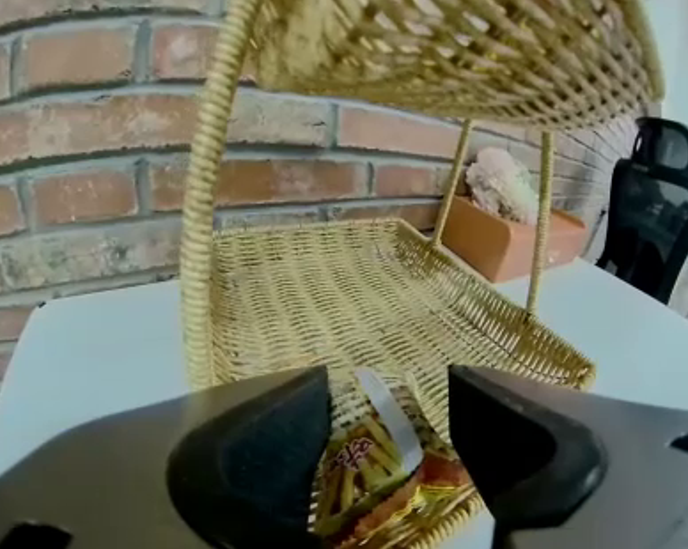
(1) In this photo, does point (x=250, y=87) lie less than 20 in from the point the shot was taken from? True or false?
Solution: True
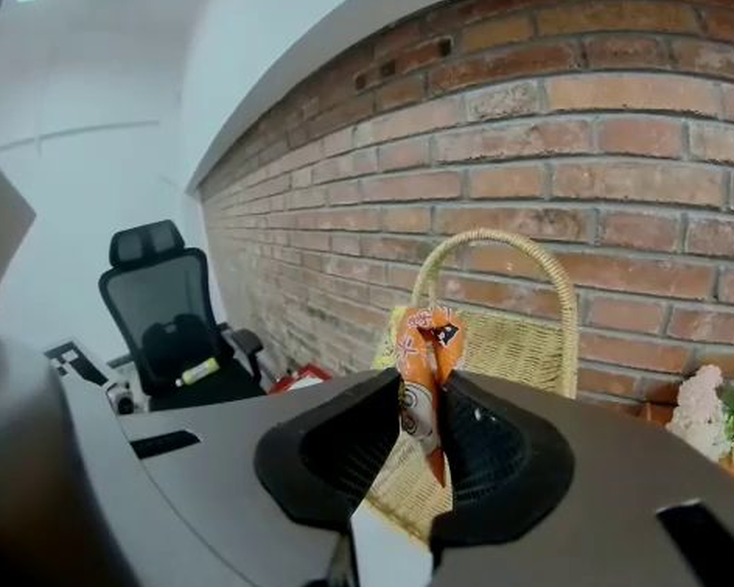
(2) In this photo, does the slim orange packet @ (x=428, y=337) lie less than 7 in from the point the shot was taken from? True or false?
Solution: True
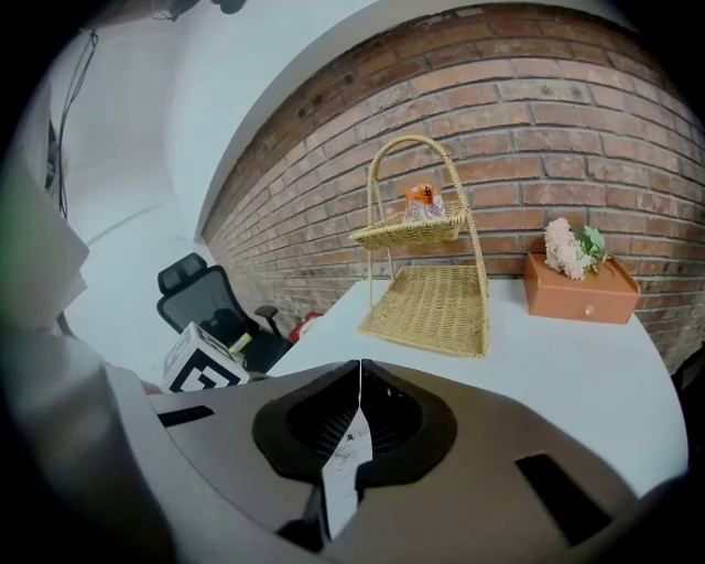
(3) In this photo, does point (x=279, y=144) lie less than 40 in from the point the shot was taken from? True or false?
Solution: True
